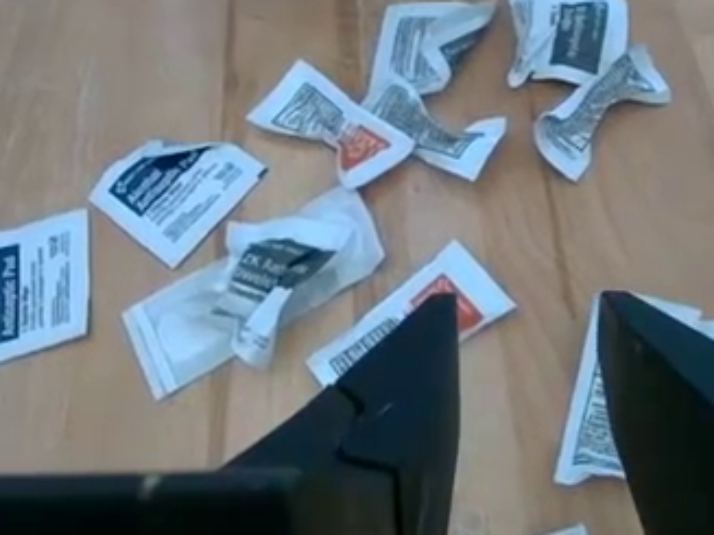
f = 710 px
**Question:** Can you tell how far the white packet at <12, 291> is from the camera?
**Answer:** 24.4 centimetres, roughly.

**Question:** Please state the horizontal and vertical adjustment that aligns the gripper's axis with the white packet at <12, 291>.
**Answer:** Shift 16.6 centimetres left and 6.0 centimetres down.

